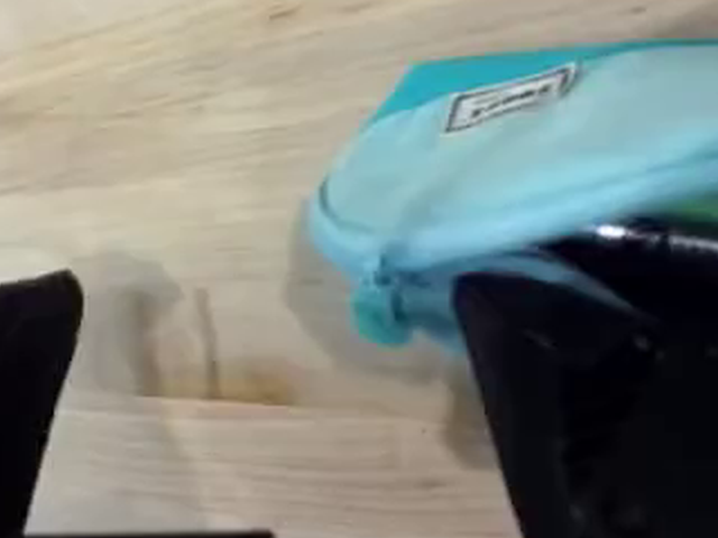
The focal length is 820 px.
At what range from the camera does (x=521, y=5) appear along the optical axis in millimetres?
259

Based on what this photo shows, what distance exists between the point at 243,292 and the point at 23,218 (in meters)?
0.12

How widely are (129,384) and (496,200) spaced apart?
0.20 meters

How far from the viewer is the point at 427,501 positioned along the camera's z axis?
0.29 meters

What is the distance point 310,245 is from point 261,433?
7.8 centimetres

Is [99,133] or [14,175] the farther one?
[14,175]

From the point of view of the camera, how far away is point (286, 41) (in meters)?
0.29

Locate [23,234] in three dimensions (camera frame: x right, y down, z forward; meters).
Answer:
(-0.155, -0.016, 0.365)

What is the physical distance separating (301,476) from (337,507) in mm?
18

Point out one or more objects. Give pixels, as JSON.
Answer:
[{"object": "bag", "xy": [611, 144]}]

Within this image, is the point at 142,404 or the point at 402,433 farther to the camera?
the point at 142,404

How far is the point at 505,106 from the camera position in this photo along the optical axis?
22.8 centimetres

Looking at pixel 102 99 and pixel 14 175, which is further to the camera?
pixel 14 175

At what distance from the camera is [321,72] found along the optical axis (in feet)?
0.95

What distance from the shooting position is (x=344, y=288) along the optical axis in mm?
296

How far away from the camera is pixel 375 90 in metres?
0.28

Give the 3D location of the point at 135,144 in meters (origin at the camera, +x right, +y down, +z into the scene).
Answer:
(-0.093, -0.052, 0.331)

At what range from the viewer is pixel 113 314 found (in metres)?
0.35
